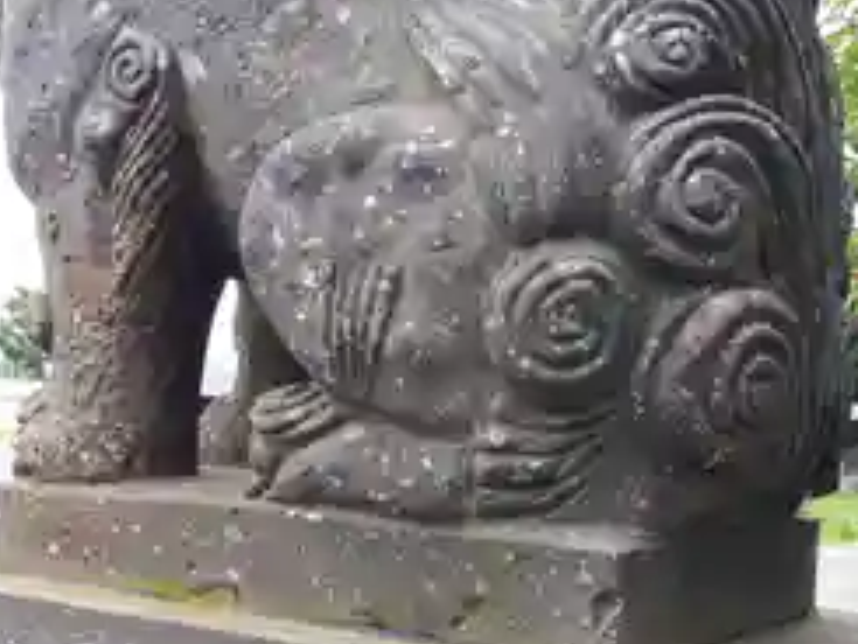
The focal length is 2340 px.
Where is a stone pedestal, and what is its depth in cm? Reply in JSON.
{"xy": [421, 572], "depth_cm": 191.2}
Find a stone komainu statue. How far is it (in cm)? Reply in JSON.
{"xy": [407, 103], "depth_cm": 197.9}
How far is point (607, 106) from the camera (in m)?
1.854
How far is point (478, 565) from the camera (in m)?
1.881
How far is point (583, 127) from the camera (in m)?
1.853
